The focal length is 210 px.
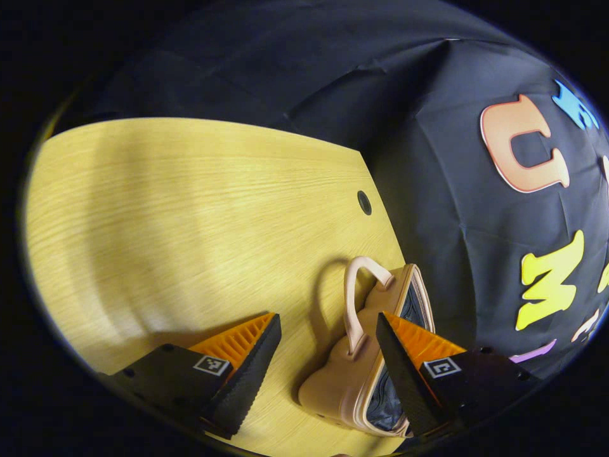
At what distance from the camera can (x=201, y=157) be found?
0.425 ft

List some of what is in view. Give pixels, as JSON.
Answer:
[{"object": "suitcase", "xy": [337, 387]}]

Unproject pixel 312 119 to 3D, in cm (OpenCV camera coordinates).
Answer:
(1.0, -33.6, 47.5)

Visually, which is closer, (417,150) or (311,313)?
(311,313)

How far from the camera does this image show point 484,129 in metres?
0.26

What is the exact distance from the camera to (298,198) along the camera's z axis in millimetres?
206

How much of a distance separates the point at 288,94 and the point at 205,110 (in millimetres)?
205

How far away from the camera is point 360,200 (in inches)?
13.56

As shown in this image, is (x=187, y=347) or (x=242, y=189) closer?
(x=187, y=347)

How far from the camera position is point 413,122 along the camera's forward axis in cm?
35.6

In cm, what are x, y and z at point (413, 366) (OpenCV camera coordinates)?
(4.7, 7.3, 6.1)

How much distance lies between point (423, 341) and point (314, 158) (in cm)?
26.2

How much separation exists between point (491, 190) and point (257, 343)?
52.4 cm

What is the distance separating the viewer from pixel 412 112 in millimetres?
348

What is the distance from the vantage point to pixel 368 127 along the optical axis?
42.3cm

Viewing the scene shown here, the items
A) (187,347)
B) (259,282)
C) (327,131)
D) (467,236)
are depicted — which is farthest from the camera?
(327,131)

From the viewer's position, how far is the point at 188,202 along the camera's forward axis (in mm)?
116

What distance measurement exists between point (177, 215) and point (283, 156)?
0.456 ft
